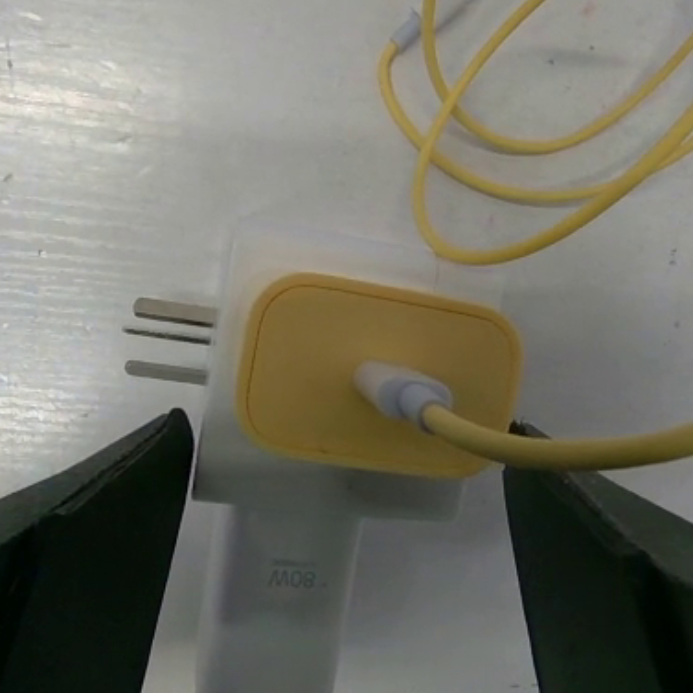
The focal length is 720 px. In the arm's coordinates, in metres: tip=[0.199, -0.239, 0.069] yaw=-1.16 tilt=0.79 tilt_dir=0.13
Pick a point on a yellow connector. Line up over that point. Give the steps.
Yellow connector: pixel (317, 326)
Spot straight below the gripper: (298, 384)
Offset right in the image ≈ -0.013 m, after correcting for the viewing angle (in raw pixels, the point is right of the landing spot)
Offset up in the image ≈ 0.026 m
Image right, in the arm's axes = (cos(yaw), sin(yaw)) = (cos(-1.16), sin(-1.16)) = (0.399, -0.917)
Image up, in the arm's axes = (-sin(yaw), cos(yaw)) = (0.917, 0.399)
Move = offset right * image right + offset up * image up = -0.013 * (0.399, -0.917) + 0.026 * (0.917, 0.399) = (0.019, 0.022) m
Goal = tip + move = (0.199, -0.239) + (0.019, 0.022) = (0.218, -0.217) m
Distance to move = sqrt(0.019^2 + 0.022^2) = 0.029 m
Lined up before moving (within 0.02 m)? 0.029 >= 0.02, so no
